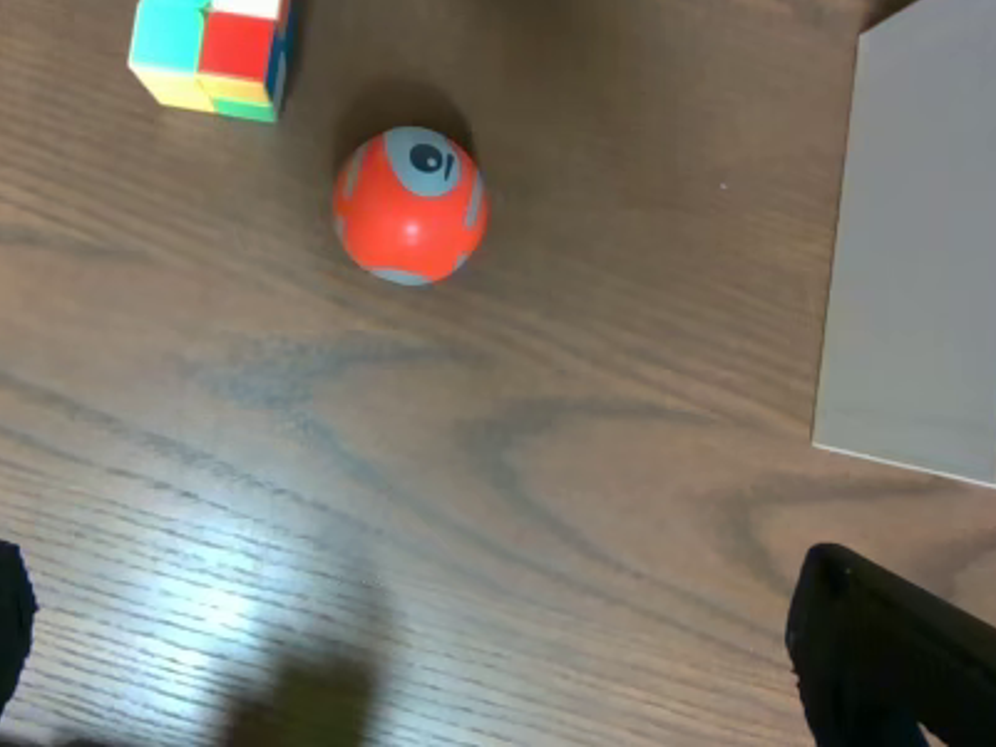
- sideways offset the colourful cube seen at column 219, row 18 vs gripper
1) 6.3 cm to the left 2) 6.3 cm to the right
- 1)
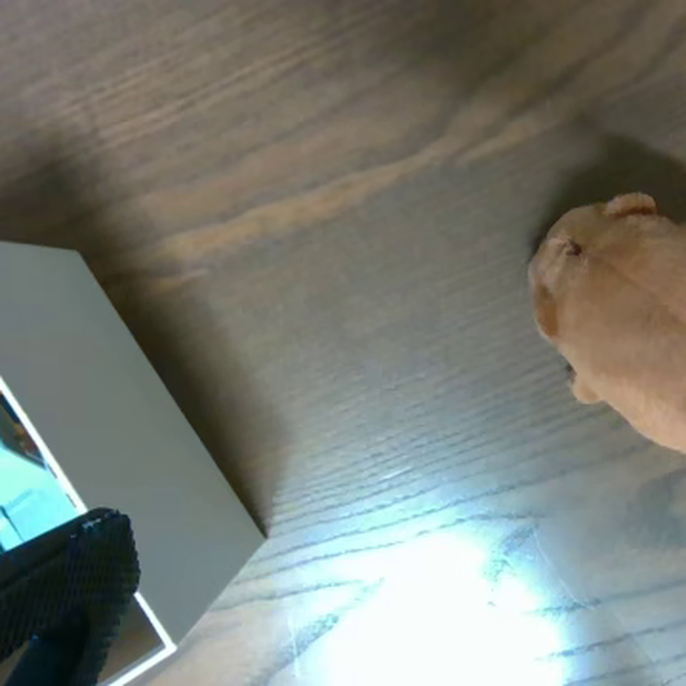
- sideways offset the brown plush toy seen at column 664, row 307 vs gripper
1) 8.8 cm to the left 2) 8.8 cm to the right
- 2)
